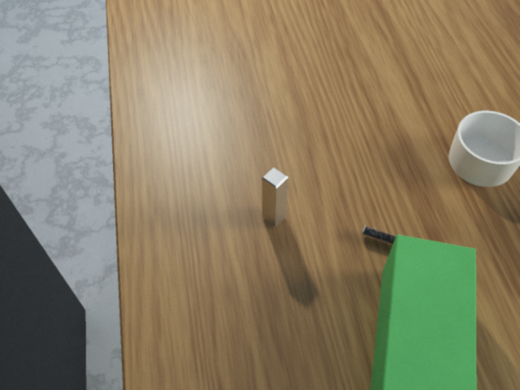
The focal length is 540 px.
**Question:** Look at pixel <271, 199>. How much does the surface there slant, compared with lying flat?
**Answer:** 90 degrees.

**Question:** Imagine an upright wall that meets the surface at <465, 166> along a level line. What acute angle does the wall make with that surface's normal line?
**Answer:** 87 degrees.

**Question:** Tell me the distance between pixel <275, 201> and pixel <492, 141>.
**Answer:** 19 cm.

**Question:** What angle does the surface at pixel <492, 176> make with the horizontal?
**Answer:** 87 degrees.

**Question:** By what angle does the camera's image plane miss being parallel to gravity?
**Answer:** 55 degrees.

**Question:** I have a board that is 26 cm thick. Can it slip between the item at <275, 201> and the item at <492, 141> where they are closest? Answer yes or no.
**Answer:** No.

